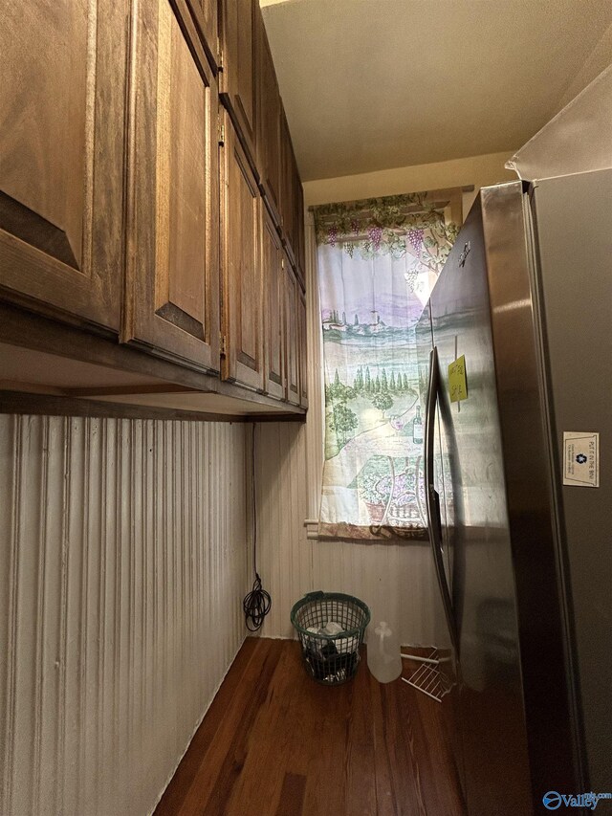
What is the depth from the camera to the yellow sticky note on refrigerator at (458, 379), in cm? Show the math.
Edge pixels: (456, 358), (459, 402)
Actual size parallel to the image plane ≈ 11.7 cm
Size in the image = sqrt((459 - 456)^2 + (402 - 358)^2) = 44 px
Focal length ≈ 340 px
Depth = focal length * actual size / size in the image = 340 * 11.7 / 44 = 90.4 cm
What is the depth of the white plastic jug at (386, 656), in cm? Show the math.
Edge pixels: (380, 621), (387, 684)
Actual size parallel to the image plane ≈ 29.6 cm
Size in the image = sqrt((387 - 380)^2 + (684 - 621)^2) = 63 px
Depth = focal length * actual size / size in the image = 340 * 29.6 / 63 = 159.7 cm
